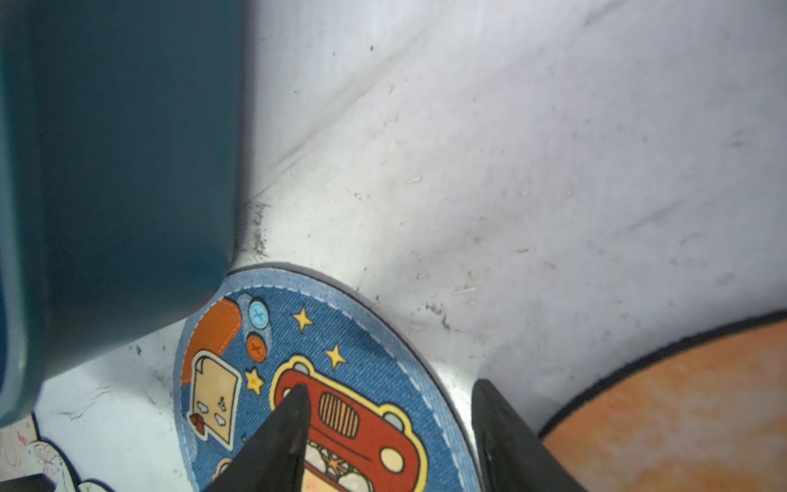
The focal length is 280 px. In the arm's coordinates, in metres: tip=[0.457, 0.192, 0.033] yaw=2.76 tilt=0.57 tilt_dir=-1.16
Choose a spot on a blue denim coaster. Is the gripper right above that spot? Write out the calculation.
Blue denim coaster: pixel (361, 384)
Where the gripper would land: (405, 378)
Error right in the picture ≈ -0.019 m
Error up in the picture ≈ -0.007 m
Picture right, in the arm's axes = (cos(yaw), sin(yaw)) = (cos(2.76), sin(2.76)) = (-0.928, 0.372)
Picture up, in the arm's axes = (-sin(yaw), cos(yaw)) = (-0.372, -0.928)
Move = error right * picture right + error up * picture up = -0.019 * (-0.928, 0.372) + (-0.007) * (-0.372, -0.928) = (0.020, -0.001) m
Target = tip + move = (0.457, 0.192) + (0.020, -0.001) = (0.477, 0.191) m
Length of the move = sqrt(0.020^2 + (-0.001)^2) = 0.02002 m
Lined up (within 0.02 m)? 0.02002 >= 0.02, so no
